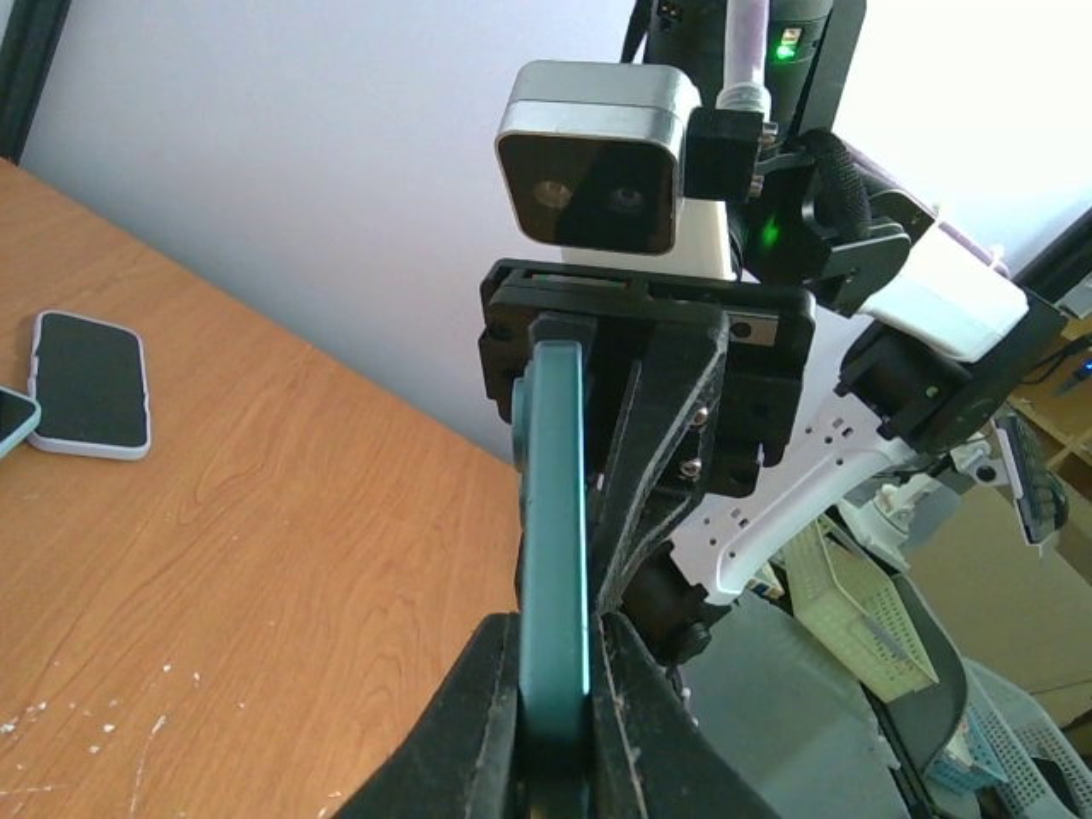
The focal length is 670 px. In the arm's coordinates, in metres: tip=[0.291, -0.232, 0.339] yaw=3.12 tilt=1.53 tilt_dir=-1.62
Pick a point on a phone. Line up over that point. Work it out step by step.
Phone: at (555, 495)
Going straight down, the gripper lands: below the picture
Offset right in the picture ≈ -0.014 m
Offset up in the picture ≈ 0.004 m
Picture right, in the arm's axes = (cos(yaw), sin(yaw)) = (cos(3.12), sin(3.12)) = (-1.000, 0.022)
Picture up, in the arm's axes = (-sin(yaw), cos(yaw)) = (-0.022, -1.000)
Move = offset right × picture right + offset up × picture up = -0.014 × (-1.000, 0.022) + 0.004 × (-0.022, -1.000) = (0.014, -0.004) m
Target = tip + move = (0.291, -0.232) + (0.014, -0.004) = (0.305, -0.236) m
Distance to move = √(0.014² + (-0.004)²) = 0.015 m
Lined up already (within 0.02 m)? 0.015 < 0.02, so yes
